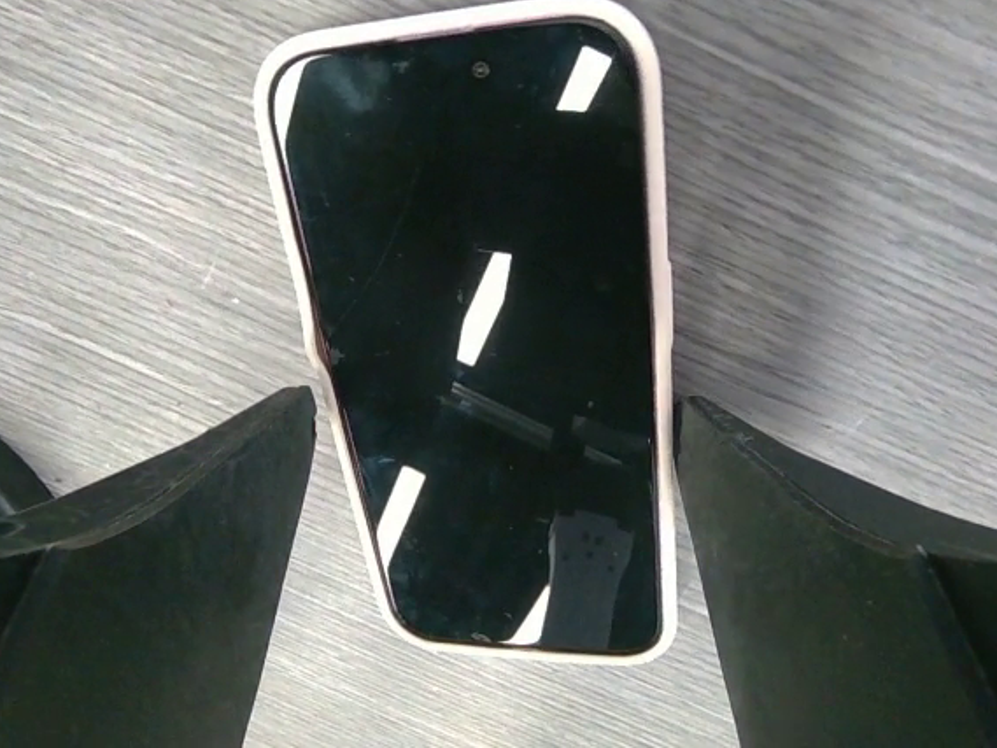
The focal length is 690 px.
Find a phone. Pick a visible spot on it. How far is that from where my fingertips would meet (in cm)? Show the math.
Where the fingertips would meet: at (489, 409), depth ≈ 14.9 cm
Phone: at (466, 156), depth ≈ 13.1 cm
Ahead = object depth - fingertip depth = 13.1 - 14.9 = -1.8 cm
Right of the fingertips ≈ -0.4 cm
Down from the fingertips ≈ -5.0 cm
Total distance = √(ahead² + right² + down²) = √((-1.8)² + (-0.4)² + (-5.0)²) = 5.3 cm
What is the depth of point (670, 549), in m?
0.158
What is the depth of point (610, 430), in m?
0.149
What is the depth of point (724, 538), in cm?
11.6
